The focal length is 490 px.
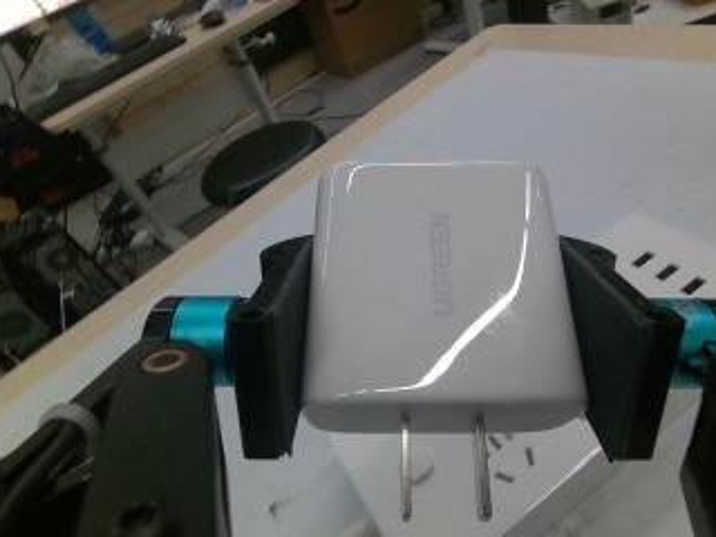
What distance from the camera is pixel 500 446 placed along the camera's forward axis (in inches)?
8.06

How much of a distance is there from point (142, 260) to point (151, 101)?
2.177 feet

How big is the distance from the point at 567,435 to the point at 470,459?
0.042 meters

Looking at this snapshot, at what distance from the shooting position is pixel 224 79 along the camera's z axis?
5.991 ft

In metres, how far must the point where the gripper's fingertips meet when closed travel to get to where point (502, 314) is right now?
0.028

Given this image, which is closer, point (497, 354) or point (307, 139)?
point (497, 354)

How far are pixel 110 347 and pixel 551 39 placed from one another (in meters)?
0.577

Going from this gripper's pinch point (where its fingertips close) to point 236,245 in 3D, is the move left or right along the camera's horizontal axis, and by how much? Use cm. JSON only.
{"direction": "left", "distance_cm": 12.7}

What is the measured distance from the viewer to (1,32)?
1337 millimetres

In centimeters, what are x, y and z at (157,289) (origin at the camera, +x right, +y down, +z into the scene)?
(-17.6, 1.9, 44.0)

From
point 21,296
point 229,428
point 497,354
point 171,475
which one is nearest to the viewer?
point 171,475

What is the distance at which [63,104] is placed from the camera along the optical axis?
50.07 inches

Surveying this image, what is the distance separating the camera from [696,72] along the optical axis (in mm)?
398

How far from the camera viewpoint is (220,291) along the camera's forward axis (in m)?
0.407

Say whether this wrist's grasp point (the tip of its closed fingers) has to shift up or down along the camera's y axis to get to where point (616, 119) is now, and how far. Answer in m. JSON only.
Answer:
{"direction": "up", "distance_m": 0.126}

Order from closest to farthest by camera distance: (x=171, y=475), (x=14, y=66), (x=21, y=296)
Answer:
(x=171, y=475) < (x=21, y=296) < (x=14, y=66)

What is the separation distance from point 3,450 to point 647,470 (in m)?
0.410

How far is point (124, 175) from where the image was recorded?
166.1 centimetres

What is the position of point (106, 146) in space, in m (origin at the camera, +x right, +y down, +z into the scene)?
(-0.797, -0.388, 1.592)

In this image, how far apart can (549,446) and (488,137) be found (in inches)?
12.15

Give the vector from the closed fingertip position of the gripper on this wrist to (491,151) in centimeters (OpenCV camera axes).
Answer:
(10.0, -10.5, 30.7)

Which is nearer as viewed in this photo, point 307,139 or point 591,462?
point 591,462

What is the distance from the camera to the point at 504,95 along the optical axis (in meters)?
0.483

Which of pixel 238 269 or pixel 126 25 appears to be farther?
pixel 126 25

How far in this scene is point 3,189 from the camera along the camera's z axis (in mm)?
2362

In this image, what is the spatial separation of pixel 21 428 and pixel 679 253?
1.480 feet

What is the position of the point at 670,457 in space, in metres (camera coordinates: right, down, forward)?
(0.137, 0.083, 0.203)
